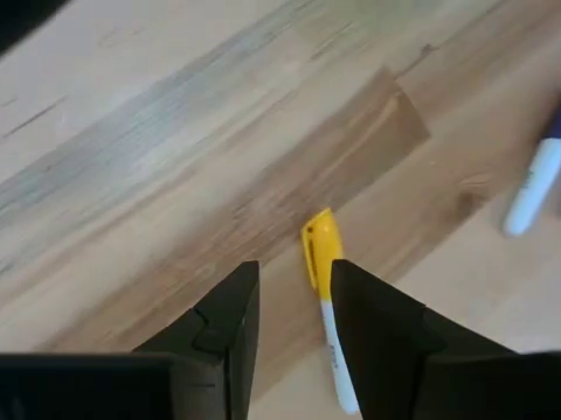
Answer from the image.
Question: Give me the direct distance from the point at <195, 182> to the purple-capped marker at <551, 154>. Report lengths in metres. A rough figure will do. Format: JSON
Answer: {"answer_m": 0.17}

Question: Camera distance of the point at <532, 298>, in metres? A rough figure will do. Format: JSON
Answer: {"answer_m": 0.19}

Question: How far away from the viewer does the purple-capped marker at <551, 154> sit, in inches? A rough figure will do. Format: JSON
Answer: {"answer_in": 7}

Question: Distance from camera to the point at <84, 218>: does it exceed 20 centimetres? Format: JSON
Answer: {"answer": false}

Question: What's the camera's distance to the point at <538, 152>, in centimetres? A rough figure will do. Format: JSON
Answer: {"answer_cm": 19}

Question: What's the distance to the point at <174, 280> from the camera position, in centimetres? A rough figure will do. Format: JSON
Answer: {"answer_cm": 15}

